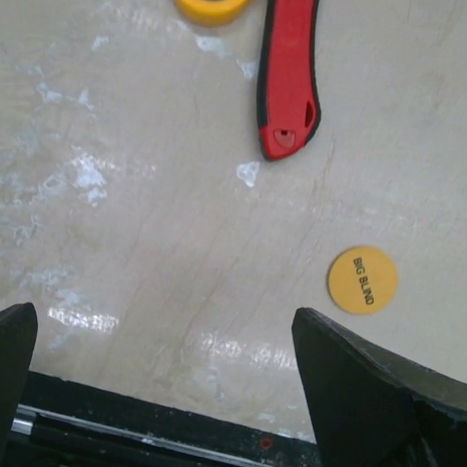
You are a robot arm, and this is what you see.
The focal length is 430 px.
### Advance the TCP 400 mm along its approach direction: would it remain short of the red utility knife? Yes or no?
no

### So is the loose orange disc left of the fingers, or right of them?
Easy: right.

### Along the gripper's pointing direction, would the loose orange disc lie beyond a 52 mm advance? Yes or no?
yes

